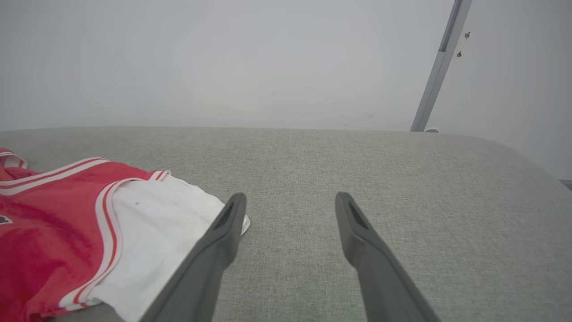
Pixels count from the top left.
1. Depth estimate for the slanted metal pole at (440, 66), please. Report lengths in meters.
~0.465 meters
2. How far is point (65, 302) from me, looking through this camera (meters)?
~0.133 meters
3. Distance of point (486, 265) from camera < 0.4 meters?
yes
